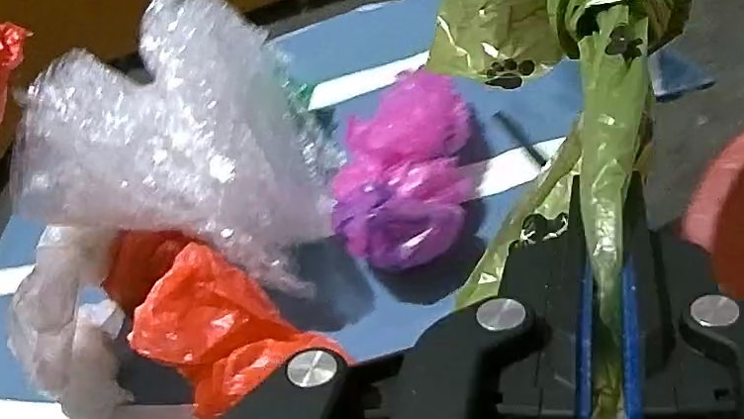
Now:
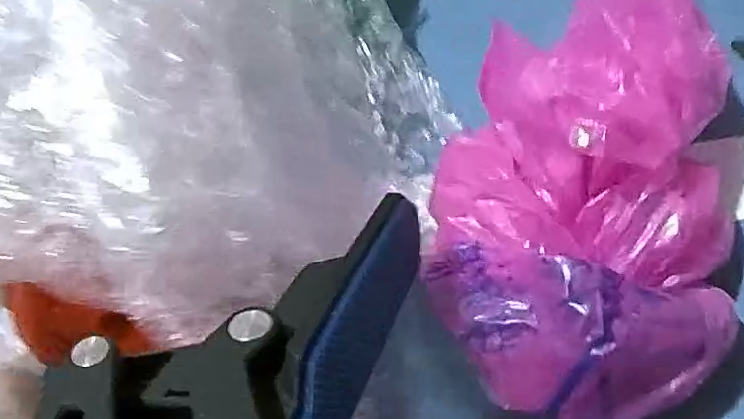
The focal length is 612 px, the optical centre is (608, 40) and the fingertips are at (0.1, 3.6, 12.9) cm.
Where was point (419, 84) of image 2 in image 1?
[334, 154]
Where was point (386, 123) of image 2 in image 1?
[317, 172]
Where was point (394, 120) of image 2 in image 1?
[322, 171]
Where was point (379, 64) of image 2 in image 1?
[312, 144]
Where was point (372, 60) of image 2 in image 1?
[308, 143]
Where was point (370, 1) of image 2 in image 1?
[305, 114]
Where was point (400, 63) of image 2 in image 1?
[324, 145]
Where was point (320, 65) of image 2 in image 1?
[283, 143]
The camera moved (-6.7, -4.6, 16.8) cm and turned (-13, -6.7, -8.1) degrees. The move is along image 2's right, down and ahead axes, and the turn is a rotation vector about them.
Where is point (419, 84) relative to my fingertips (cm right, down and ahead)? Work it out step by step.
In image 1: (334, 154)
Lens distortion: too large to triangulate
Depth ≈ 19.0 cm
Right of the camera ≈ -6.1 cm
Down from the camera ≈ 1.4 cm
Offset = (right, down, depth) - fingertips = (-6.1, 1.4, 19.0) - (0.1, 3.6, 12.9) = (-6.2, -2.2, 6.1) cm
Between the fingers? no
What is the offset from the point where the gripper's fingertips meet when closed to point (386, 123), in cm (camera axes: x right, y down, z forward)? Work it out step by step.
In image 1: (317, 172)
Lens distortion: too large to triangulate
Depth ≈ 16.6 cm
Right of the camera ≈ -6.4 cm
Down from the camera ≈ 2.4 cm
Offset = (right, down, depth) - fingertips = (-6.4, 2.4, 16.6) - (0.1, 3.6, 12.9) = (-6.5, -1.2, 3.7) cm
Between the fingers? no
